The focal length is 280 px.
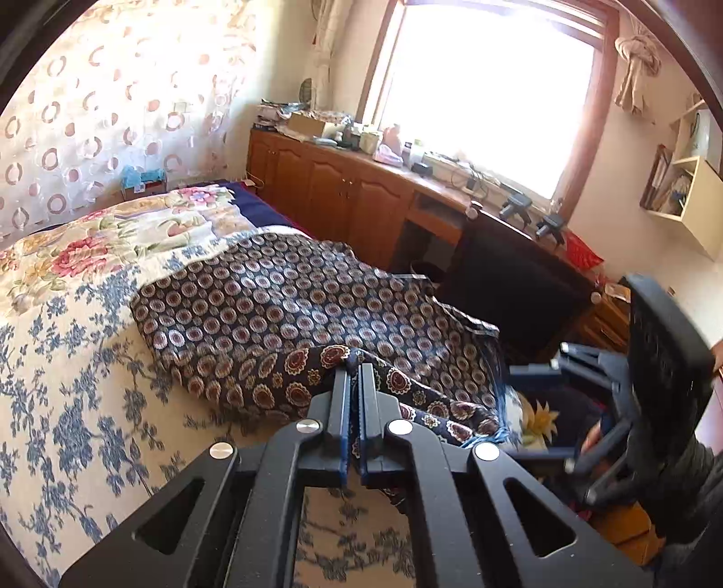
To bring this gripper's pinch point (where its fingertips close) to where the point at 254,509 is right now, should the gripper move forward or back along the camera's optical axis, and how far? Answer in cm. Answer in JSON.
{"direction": "back", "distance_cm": 8.5}

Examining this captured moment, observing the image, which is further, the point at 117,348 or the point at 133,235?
the point at 133,235

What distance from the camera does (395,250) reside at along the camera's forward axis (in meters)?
1.35

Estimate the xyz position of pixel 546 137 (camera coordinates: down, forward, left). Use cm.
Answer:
(-88.2, 101.7, -101.4)

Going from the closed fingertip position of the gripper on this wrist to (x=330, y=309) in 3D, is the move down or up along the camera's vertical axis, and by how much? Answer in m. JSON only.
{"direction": "up", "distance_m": 0.030}

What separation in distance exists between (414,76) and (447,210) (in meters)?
1.01

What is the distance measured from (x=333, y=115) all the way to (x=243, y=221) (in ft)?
3.72

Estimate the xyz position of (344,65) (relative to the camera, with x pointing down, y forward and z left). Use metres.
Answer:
(-1.694, 1.440, 0.078)

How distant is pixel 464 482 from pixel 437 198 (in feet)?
4.05

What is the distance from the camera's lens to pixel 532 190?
3.883ft

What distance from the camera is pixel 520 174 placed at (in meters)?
1.21

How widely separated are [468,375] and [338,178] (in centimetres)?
137.3

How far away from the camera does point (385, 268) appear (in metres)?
1.42

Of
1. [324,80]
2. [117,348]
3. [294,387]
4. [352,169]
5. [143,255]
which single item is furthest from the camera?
[324,80]

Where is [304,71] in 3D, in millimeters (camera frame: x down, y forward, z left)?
(-1846, 1612, 402)

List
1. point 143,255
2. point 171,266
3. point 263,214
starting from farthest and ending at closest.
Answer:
point 263,214 > point 143,255 > point 171,266

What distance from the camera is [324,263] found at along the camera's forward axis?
0.34 m

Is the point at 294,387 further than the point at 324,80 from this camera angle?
No

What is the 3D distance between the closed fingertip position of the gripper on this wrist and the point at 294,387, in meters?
0.04

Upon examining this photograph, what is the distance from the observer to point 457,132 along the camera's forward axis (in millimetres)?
1329

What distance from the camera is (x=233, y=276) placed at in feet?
0.86

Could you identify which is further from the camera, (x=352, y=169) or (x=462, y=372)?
(x=352, y=169)

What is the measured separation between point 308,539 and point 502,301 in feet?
2.50

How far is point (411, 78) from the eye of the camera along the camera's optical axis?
131.6 centimetres

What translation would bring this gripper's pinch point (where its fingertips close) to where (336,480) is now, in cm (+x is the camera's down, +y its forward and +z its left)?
(1.2, -6.6, 0.5)

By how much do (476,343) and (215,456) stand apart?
0.951ft

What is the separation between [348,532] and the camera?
15.1 cm
